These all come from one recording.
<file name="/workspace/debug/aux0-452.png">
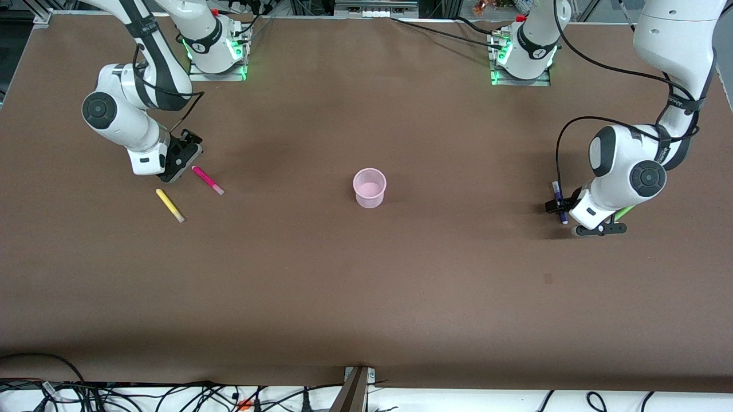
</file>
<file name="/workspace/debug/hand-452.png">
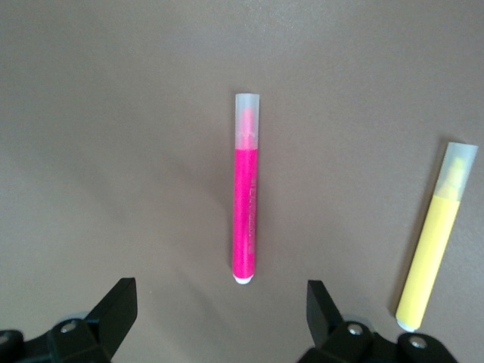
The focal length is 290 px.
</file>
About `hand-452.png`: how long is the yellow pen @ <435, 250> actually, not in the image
approximately 13.1 centimeters

